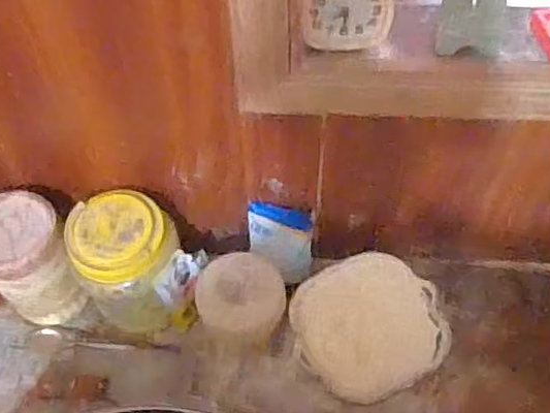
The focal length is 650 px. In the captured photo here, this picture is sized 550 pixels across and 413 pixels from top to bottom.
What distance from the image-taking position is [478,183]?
815 millimetres

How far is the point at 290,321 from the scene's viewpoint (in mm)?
848

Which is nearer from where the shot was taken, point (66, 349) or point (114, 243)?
point (114, 243)

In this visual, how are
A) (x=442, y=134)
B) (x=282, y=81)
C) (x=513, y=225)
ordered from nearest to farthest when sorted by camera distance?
(x=282, y=81)
(x=442, y=134)
(x=513, y=225)

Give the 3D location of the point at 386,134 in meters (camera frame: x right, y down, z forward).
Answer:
(0.135, -0.087, 0.777)

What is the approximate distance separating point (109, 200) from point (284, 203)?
224 mm

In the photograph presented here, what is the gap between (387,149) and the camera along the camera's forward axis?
79.6cm

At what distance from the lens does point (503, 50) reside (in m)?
0.684

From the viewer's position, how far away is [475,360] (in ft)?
2.858

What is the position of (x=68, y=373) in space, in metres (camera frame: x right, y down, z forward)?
(-0.282, 0.228, 0.893)

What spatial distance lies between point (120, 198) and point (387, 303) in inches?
14.74

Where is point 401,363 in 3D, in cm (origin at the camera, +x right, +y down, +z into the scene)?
(16.5, 20.5, 83.6)

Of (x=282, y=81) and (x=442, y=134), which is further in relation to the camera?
(x=442, y=134)

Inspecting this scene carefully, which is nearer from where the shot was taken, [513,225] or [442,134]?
[442,134]

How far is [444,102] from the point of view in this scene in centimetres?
67.8

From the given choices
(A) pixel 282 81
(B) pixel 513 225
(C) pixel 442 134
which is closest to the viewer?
(A) pixel 282 81

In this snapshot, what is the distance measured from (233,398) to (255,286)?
0.505ft

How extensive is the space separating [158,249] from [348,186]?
9.98 inches

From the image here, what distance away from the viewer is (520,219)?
84.1cm

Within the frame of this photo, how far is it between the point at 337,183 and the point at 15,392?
1.700 ft

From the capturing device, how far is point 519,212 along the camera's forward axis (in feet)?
2.734

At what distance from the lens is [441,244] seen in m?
0.893

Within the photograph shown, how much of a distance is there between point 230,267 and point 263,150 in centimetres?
15.9
